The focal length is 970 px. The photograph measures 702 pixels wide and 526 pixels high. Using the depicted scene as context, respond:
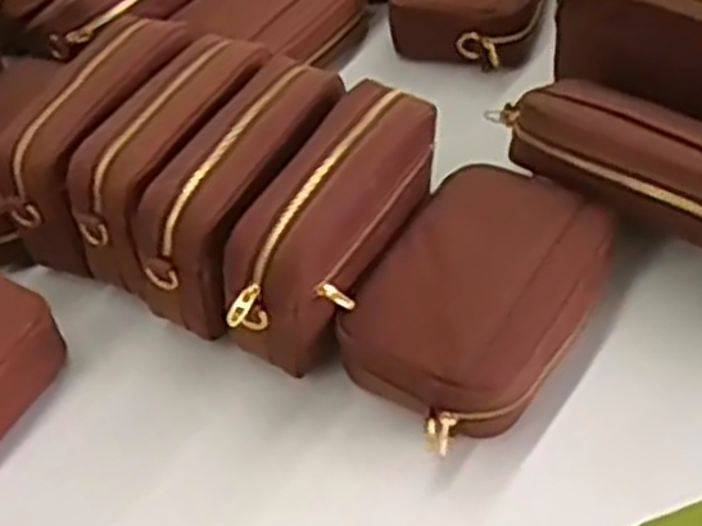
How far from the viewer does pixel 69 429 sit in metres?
0.647

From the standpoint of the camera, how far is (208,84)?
668 millimetres

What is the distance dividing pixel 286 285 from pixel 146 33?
0.242 meters

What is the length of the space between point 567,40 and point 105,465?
456 mm

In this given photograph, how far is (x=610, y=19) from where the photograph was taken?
708 mm

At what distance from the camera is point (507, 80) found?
2.694 feet

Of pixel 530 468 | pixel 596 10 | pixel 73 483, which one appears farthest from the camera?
pixel 596 10

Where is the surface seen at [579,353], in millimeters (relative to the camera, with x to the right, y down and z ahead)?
(142, 56, 608)

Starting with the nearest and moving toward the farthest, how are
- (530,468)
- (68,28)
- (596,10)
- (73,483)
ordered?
(530,468)
(73,483)
(596,10)
(68,28)

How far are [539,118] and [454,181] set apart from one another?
0.071 m

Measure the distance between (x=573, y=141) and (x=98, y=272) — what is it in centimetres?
33.6

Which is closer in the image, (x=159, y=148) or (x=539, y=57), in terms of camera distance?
(x=159, y=148)

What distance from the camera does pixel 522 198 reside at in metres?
0.644

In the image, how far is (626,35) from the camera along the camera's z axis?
70.9 cm

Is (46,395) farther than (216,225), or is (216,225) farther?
(46,395)

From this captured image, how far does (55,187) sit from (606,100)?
0.370 m

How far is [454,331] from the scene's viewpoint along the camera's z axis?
22.59 inches

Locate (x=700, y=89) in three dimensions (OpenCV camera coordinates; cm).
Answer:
(25.0, -12.5, 70.2)

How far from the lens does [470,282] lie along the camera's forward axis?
59.6 centimetres

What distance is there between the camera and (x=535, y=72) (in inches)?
31.38

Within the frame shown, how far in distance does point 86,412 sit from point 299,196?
22.0 cm

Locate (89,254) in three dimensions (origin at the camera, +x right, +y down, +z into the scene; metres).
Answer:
(-0.179, -0.006, 0.662)

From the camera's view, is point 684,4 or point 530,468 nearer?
point 530,468
